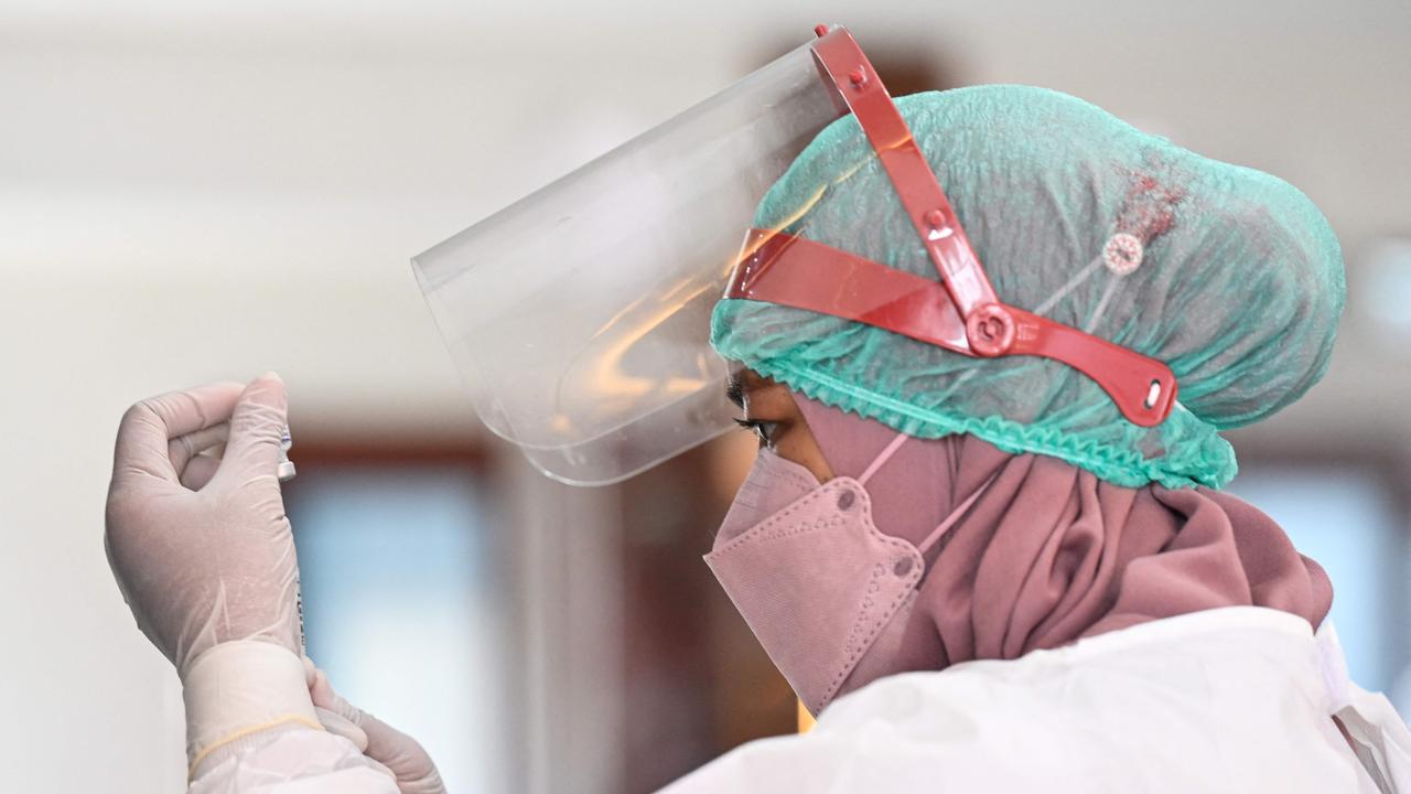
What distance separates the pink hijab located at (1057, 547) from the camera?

72.9 centimetres

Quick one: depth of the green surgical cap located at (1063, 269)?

73.4 centimetres

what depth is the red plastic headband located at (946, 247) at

73.5 centimetres

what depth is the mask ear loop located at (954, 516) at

75.5 centimetres

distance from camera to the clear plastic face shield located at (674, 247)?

79.1 centimetres

